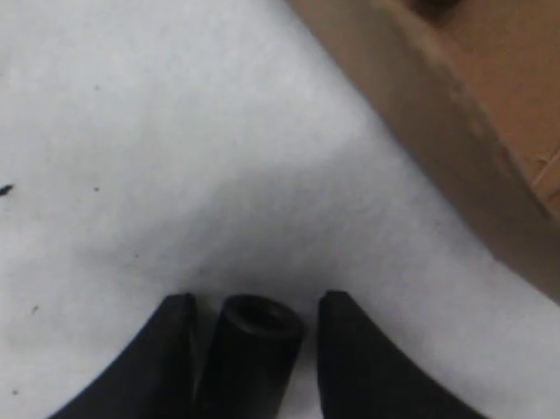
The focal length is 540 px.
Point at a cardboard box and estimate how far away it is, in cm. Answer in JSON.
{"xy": [487, 85], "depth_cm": 11.9}
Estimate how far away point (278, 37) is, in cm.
11.4
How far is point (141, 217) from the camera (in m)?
0.121
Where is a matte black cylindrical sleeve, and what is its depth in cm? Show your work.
Pixel: (254, 350)
Endpoints: (203, 374), (280, 398)
Size in pixels = sqrt((280 - 203)^2 + (398 - 374)^2) = 81 px
Actual size ≈ 1.6 cm
Depth = focal length * actual size / size in pixels = 540 * 1.6 / 81 = 10.7 cm
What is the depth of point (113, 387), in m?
0.077
